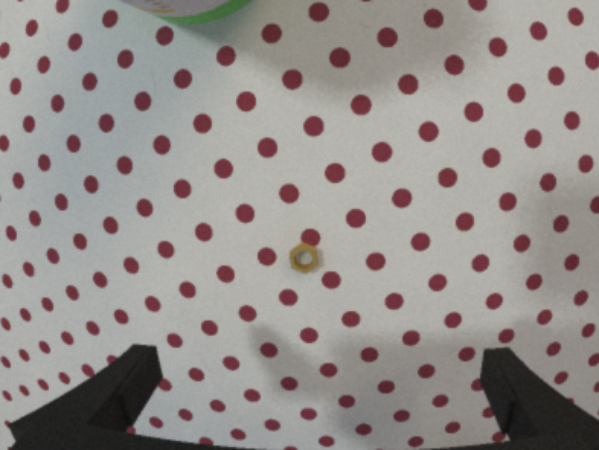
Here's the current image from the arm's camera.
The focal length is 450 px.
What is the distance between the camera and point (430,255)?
The depth is 6.5 in.

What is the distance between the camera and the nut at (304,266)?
The depth is 6.6 in.

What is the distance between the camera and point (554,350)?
The depth is 6.7 in.

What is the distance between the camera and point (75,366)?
The depth is 7.7 in.

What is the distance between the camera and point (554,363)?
The depth is 6.8 in.

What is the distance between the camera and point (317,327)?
The depth is 6.9 in.

